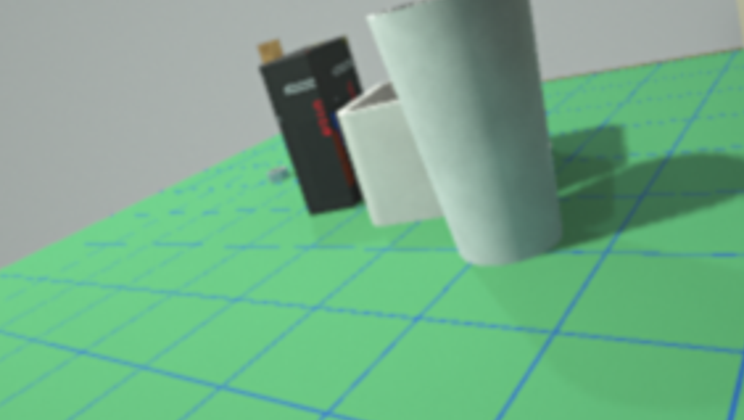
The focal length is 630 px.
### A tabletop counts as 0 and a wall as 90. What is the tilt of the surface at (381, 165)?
90°

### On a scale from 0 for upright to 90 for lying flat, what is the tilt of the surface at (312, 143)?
0°

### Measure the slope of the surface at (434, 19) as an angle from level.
85°

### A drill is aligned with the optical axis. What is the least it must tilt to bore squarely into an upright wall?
18°

